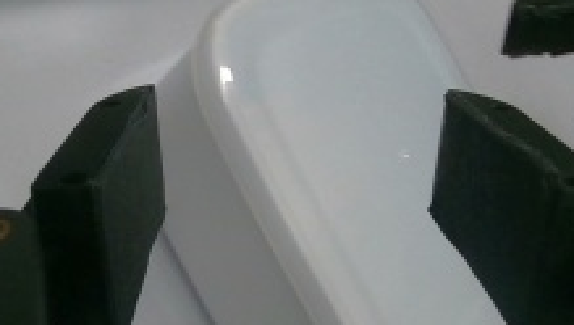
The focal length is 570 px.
point [352, 221] or point [478, 245] nearer to camera Point [478, 245]
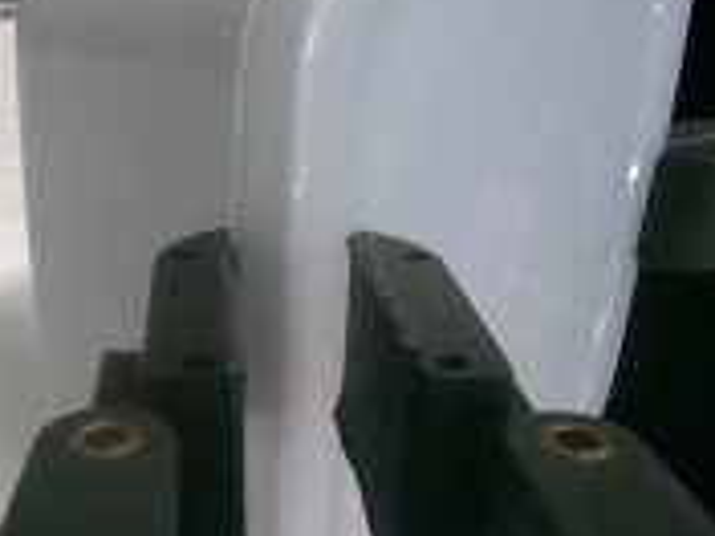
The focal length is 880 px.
point [497, 237] or point [213, 22] nearer to camera Point [213, 22]
